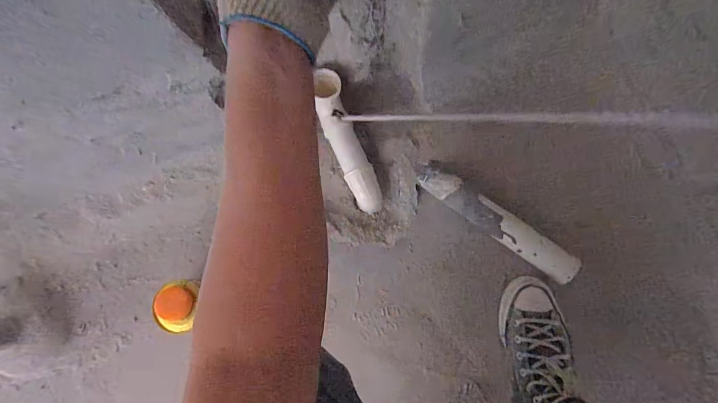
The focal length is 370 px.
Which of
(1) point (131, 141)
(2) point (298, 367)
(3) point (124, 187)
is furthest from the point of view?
(3) point (124, 187)

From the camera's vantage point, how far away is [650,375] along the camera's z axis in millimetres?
596

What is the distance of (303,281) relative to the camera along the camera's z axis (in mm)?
279

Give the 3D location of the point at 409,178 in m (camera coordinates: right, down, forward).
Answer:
(0.093, -0.042, 0.674)

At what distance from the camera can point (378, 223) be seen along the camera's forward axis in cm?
68.1

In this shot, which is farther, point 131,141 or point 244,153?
point 131,141

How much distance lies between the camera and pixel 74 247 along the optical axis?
65.5 cm

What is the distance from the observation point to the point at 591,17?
1.980 ft

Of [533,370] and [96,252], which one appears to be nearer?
[533,370]

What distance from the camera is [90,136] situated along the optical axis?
1.567ft

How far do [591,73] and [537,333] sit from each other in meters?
0.44

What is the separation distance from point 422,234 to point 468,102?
273mm

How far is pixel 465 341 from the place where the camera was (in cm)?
63.6

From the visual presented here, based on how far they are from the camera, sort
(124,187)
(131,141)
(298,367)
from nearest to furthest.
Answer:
(298,367) → (131,141) → (124,187)

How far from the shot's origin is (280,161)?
0.28 meters

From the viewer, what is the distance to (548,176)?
0.68 meters

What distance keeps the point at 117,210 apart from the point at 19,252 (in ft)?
0.59

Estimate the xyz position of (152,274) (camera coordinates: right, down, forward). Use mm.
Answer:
(-375, 132, 668)

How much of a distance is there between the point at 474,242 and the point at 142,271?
59.3 cm

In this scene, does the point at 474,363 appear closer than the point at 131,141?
No

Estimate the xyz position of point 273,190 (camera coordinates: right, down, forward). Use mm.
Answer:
(-63, -8, 274)

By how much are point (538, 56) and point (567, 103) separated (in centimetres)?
9.9

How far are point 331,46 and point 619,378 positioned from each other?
74.8 cm
